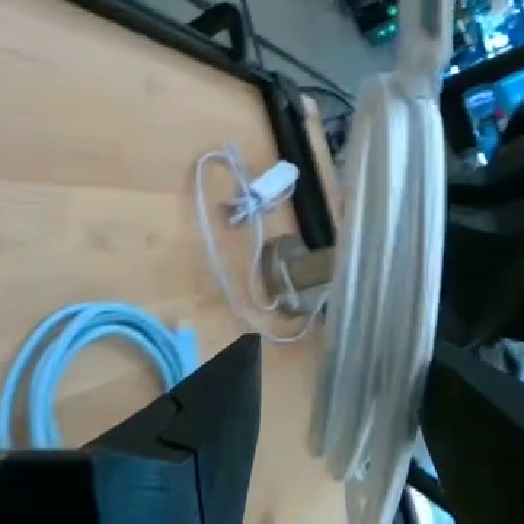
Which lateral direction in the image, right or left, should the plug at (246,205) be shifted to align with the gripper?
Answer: Right
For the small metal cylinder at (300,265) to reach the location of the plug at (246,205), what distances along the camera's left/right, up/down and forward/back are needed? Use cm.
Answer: Left 5.7 cm, then up 6.2 cm, then back 4.1 cm
